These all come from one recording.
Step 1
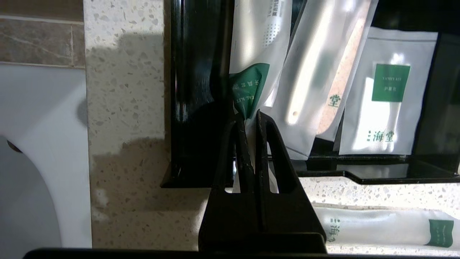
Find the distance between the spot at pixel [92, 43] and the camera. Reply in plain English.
Along the camera's viewing axis, the spot at pixel [92, 43] is 6.5in out.
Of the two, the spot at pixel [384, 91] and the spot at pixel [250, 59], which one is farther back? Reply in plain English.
Comparing the spot at pixel [250, 59] and the spot at pixel [384, 91], the more distant object is the spot at pixel [384, 91].
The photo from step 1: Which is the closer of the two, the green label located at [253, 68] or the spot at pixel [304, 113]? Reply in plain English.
Looking at the green label located at [253, 68] and the spot at pixel [304, 113], what sits nearer the lens is the green label located at [253, 68].
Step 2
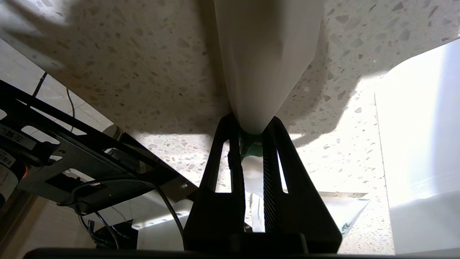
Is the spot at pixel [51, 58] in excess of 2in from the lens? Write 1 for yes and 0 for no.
1
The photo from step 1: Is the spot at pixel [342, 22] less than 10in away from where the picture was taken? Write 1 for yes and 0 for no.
1
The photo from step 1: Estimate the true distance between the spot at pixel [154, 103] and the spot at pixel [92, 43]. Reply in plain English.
In the real scene, the spot at pixel [154, 103] and the spot at pixel [92, 43] are separated by 2.3in, point to point.
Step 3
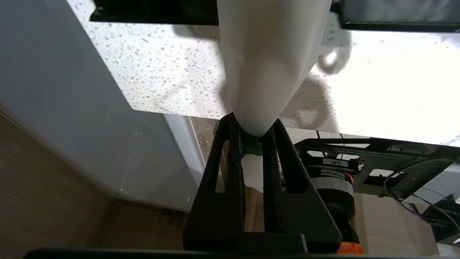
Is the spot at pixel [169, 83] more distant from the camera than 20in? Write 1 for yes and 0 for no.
0
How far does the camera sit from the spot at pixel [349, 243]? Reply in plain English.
The spot at pixel [349, 243] appears at a camera distance of 13.7in.
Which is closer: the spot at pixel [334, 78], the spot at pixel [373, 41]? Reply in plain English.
Weighing the spot at pixel [334, 78] against the spot at pixel [373, 41] for camera distance, the nearer is the spot at pixel [373, 41].
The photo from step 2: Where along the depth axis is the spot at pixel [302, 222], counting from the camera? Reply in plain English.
From where the picture was taken, the spot at pixel [302, 222] is about 3.0in away.
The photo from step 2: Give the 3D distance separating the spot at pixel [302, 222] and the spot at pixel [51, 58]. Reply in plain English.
The real-world distance between the spot at pixel [302, 222] and the spot at pixel [51, 58] is approximately 4.6in.
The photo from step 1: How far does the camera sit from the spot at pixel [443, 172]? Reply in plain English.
The range from the camera to the spot at pixel [443, 172] is 6.7in.
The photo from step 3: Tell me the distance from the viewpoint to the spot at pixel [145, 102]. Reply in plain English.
The spot at pixel [145, 102] has a depth from the camera of 10.3in.
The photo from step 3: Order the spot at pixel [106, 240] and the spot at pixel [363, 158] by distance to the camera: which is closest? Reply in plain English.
Out of the spot at pixel [106, 240] and the spot at pixel [363, 158], closest to the camera is the spot at pixel [363, 158].
